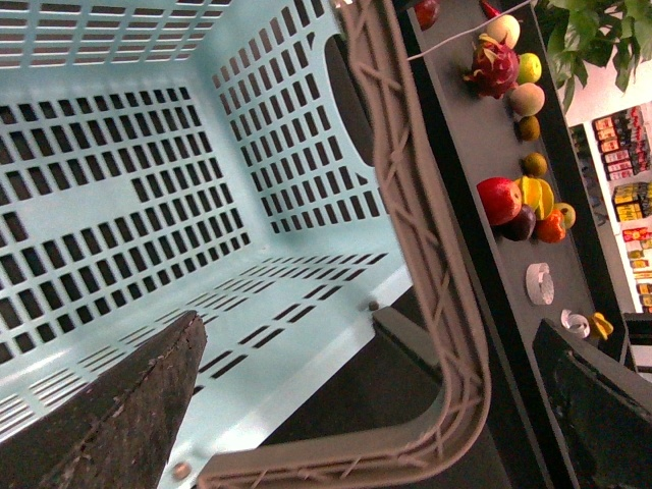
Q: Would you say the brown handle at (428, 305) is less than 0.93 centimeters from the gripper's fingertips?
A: nope
